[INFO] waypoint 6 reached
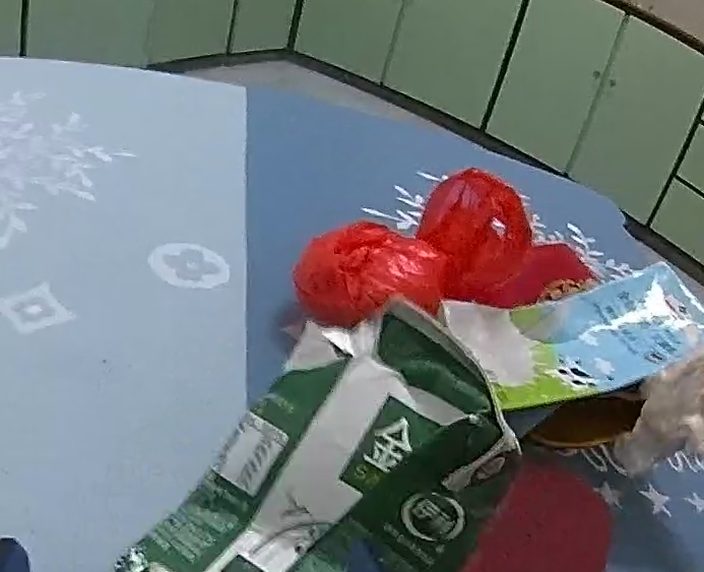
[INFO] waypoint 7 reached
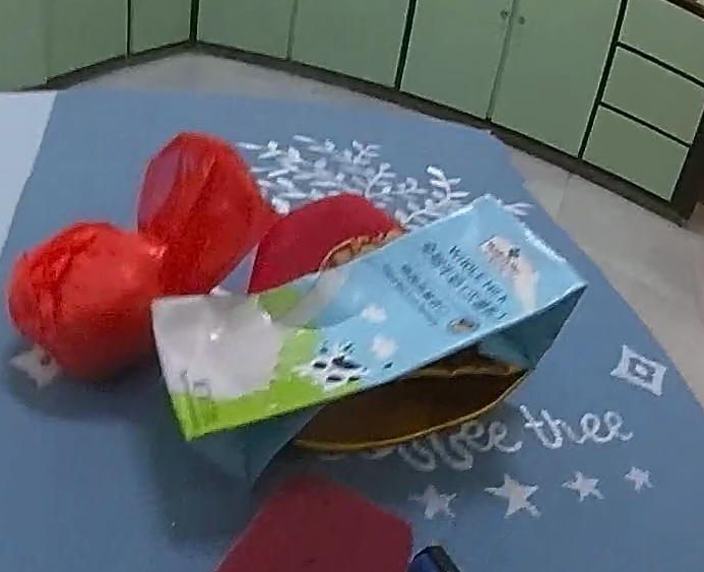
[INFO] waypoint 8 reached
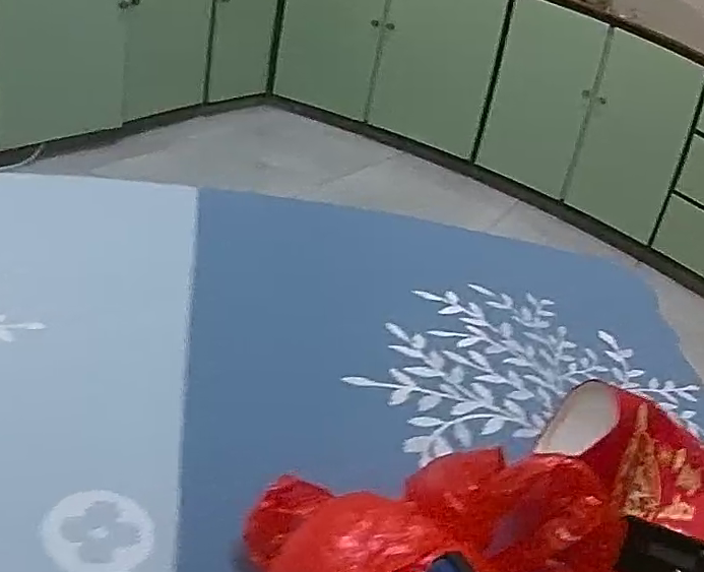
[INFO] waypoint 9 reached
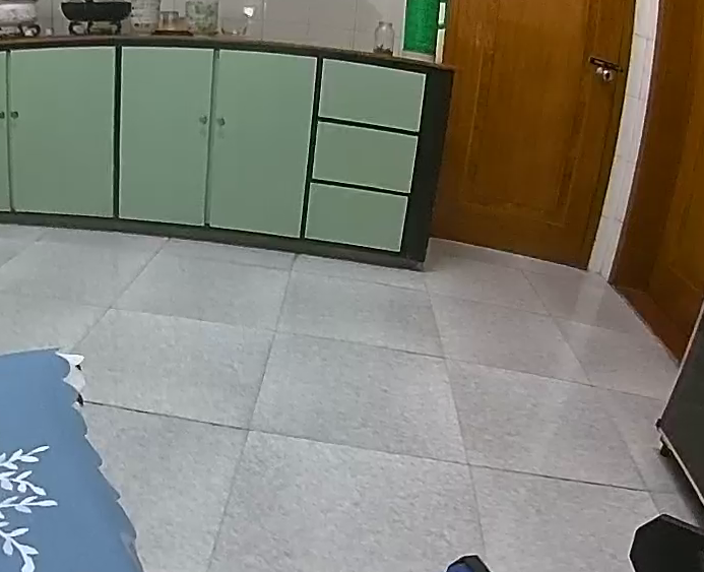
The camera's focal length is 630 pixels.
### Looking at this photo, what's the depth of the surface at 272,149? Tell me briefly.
Estimated at 2.192 meters.

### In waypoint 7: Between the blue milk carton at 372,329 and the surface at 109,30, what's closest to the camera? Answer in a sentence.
The blue milk carton at 372,329 is closer to the camera.

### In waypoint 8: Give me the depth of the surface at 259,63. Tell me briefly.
2.450 meters from the camera.

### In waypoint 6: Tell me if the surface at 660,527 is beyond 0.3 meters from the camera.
No

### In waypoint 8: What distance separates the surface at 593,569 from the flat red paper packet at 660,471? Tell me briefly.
roughly 0.080 meters

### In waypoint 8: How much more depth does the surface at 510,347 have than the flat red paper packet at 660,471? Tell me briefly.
Approximately 0.103 meters.

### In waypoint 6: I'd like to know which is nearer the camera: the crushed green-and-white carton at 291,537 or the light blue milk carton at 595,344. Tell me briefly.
Looks like the crushed green-and-white carton.

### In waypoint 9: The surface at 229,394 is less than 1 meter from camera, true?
No

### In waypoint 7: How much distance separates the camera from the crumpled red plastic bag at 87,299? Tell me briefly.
Close to 0.161 meters.

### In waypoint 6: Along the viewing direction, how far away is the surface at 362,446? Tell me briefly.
Close to 0.151 meters.

